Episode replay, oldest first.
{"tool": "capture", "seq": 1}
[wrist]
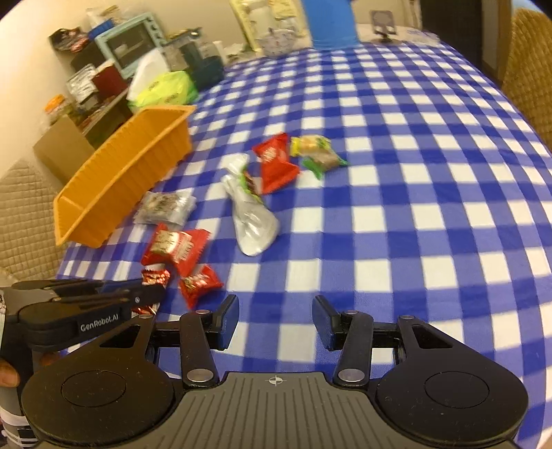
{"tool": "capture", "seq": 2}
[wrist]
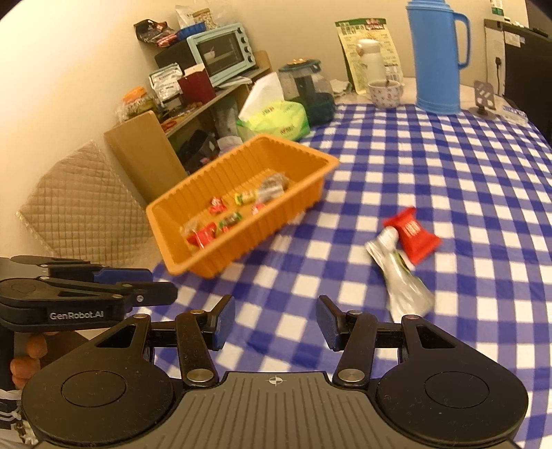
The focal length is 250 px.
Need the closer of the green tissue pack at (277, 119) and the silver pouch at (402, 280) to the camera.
The silver pouch sits closer.

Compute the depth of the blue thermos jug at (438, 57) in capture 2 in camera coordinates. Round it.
I'd estimate 16 in.

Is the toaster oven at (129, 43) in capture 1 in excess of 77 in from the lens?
Nope

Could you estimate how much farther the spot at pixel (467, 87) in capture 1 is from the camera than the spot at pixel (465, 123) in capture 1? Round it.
Approximately 2 in.

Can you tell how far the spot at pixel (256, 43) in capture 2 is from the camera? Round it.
Approximately 46 in.

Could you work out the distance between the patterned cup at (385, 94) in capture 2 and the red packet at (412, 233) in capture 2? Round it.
roughly 18 in

